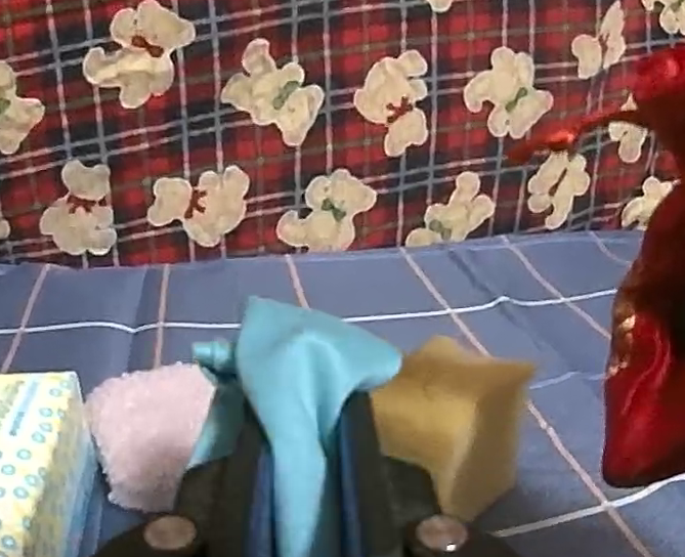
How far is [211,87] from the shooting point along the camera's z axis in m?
0.41

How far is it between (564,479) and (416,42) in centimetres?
32.2

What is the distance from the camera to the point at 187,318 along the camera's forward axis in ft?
1.21

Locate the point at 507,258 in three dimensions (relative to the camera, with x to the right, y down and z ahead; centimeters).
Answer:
(12.7, -1.5, 47.0)

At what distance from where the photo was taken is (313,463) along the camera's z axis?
0.10m

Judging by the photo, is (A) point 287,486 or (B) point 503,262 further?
(B) point 503,262

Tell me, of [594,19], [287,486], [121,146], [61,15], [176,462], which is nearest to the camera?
[287,486]

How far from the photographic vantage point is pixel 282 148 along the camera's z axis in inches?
17.48

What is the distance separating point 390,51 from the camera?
434 mm

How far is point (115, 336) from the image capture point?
0.35 m

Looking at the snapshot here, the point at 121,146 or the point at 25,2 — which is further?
the point at 121,146

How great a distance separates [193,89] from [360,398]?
1.116 feet

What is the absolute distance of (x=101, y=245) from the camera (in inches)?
17.30

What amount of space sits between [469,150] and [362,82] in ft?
0.34

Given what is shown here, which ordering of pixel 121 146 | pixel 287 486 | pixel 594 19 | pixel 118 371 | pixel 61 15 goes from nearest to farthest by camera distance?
pixel 287 486, pixel 118 371, pixel 61 15, pixel 121 146, pixel 594 19

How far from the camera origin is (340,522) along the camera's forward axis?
0.10 metres

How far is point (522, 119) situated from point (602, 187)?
11.2cm

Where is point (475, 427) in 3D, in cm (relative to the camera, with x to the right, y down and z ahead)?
(4.2, 4.7, 19.2)

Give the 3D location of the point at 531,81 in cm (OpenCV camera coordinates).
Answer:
(15.2, -15.5, 46.4)

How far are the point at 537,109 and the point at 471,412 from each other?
353mm

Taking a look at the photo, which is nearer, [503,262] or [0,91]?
[0,91]

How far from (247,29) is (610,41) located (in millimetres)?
298

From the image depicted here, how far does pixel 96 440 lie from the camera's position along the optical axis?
22.1 centimetres
